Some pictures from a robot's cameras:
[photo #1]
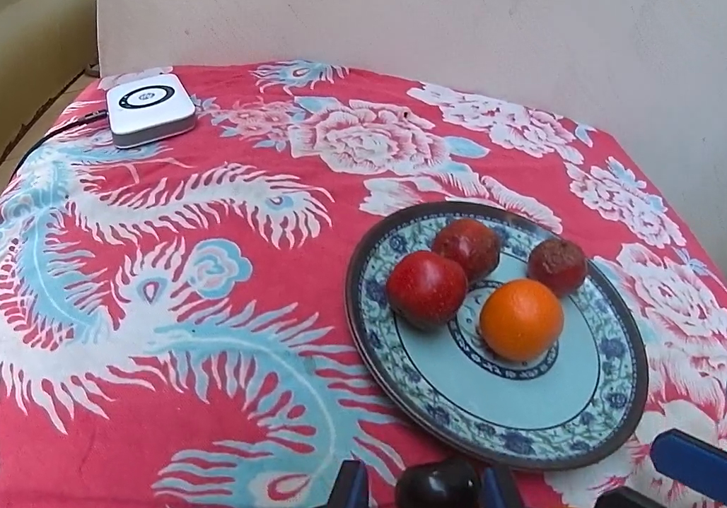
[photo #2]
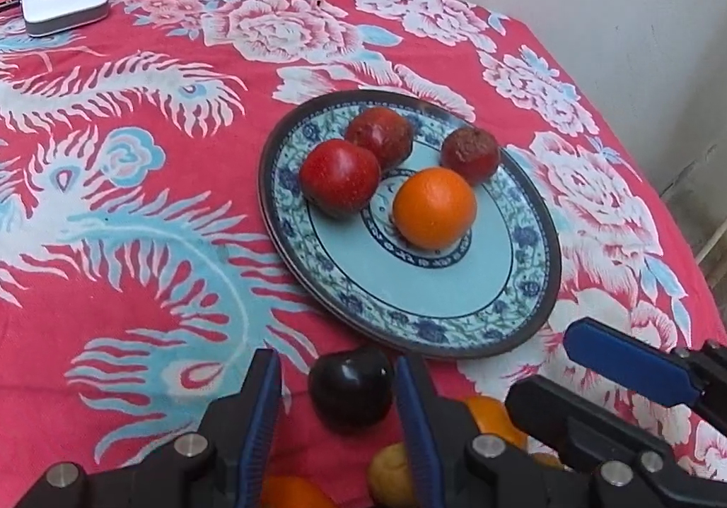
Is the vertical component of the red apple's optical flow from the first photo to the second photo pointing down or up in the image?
up
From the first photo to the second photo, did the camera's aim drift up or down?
down
